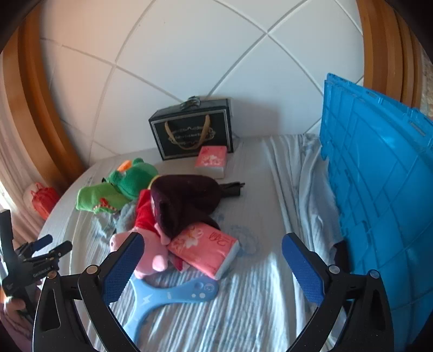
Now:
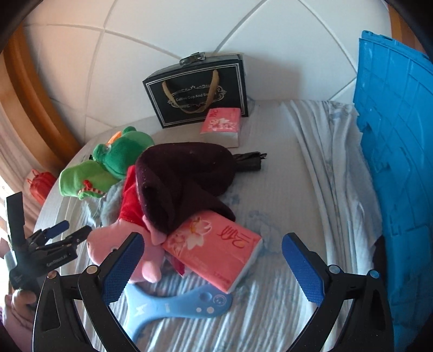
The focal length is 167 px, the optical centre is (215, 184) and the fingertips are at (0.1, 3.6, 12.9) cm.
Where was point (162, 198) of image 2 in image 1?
[171, 212]
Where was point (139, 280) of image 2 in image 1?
[148, 273]
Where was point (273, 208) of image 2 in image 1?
[249, 223]
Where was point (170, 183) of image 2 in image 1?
[175, 203]
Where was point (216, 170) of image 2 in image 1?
[206, 196]
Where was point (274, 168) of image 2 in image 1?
[251, 194]
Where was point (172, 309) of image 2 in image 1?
[172, 297]
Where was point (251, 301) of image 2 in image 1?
[233, 289]
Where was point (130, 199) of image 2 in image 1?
[145, 213]
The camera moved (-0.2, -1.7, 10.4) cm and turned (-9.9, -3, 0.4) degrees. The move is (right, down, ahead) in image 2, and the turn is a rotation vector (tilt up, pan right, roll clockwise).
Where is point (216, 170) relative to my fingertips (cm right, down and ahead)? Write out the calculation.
Same point in image 1: (206, 196)
Lens distortion: small
Without the rotation = (206, 196) rotated by (9.9, 3, -0.4) degrees = (215, 167)
Shift in y = 167 - 170 = -3 px, too small to triangulate
Depth by eye ≈ 28.2 cm
Right of the camera ≈ 0.0 cm
Down from the camera ≈ -2.4 cm
From the fingertips = (right, down, depth) - fingertips = (0.0, -2.4, 28.2) - (0.1, 3.6, 12.9) = (-0.1, -6.0, 15.3) cm
Would the fingertips close on that exact spot? no
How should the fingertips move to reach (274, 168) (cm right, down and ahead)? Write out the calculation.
Same point in image 1: (251, 194)
Lens distortion: too large to triangulate
Depth by eye ≈ 30.3 cm
Right of the camera ≈ 11.2 cm
Down from the camera ≈ -2.9 cm
From the fingertips = (right, down, depth) - fingertips = (11.2, -2.9, 30.3) - (0.1, 3.6, 12.9) = (11.1, -6.5, 17.4) cm
Would the fingertips close on that exact spot? no
